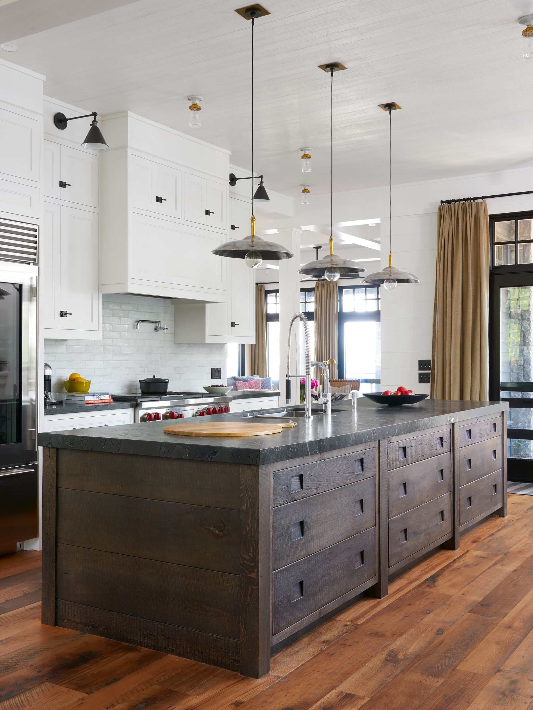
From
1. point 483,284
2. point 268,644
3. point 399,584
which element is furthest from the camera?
point 483,284

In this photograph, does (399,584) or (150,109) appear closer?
(399,584)

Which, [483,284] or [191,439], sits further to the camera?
[483,284]

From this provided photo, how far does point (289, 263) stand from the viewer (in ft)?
24.6

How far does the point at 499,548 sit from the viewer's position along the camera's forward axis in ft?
13.4

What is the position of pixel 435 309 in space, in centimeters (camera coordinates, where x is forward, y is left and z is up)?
(652, -163, 43)

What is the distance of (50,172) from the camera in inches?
179

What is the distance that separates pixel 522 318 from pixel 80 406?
163 inches

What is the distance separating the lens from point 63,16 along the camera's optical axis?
283cm

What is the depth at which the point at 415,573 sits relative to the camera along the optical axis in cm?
359

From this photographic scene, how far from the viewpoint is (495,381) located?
6387 millimetres

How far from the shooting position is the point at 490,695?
2230mm

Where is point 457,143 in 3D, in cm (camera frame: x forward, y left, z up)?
(552, -156, 173)

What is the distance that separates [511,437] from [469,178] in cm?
251

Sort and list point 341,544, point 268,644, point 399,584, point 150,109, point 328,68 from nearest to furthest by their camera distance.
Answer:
point 268,644 < point 341,544 < point 399,584 < point 328,68 < point 150,109

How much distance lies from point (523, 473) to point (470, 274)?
193 centimetres

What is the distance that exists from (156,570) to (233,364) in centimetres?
1193

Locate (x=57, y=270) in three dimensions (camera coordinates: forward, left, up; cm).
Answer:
(460, 143, 57)

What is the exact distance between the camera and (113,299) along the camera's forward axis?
532 cm

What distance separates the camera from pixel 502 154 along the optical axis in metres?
5.84

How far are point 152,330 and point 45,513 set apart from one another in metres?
3.06

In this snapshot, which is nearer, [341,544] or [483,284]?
[341,544]

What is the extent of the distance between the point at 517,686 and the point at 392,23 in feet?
10.3
